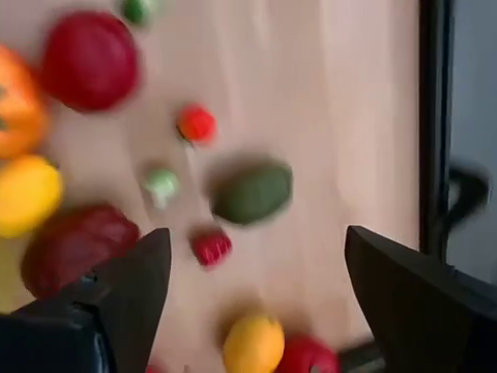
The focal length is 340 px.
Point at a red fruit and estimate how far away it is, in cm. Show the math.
Pixel: (91, 55)
Edges: (42, 61), (138, 61)
Size in pixels = 138 - 42 = 96 px
Real size ≈ 6.0 cm
Depth = focal length * real size / size in pixels = 340 * 6.0 / 96 = 21.2 cm
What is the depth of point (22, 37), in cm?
24.5
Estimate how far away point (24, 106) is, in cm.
21.1
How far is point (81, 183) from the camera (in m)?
0.29
